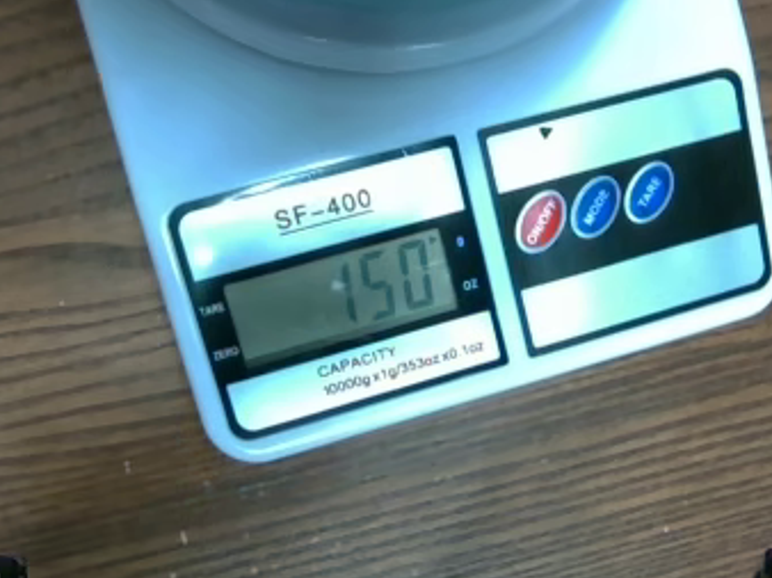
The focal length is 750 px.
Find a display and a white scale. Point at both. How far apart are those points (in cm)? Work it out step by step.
Display: pixel (373, 289), depth ≈ 17.6 cm
White scale: pixel (448, 231), depth ≈ 17.7 cm
Difference in the image plane ≈ 2.2 cm
Depth difference = 17.7 − 17.6 = 0.1 cm
Total distance = √(difference in the image plane² + depth difference²) = √(2.2² + 0.1²) = 2.2 cm
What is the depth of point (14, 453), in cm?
18.4
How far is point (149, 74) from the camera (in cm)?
16.5
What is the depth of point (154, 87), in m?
0.165
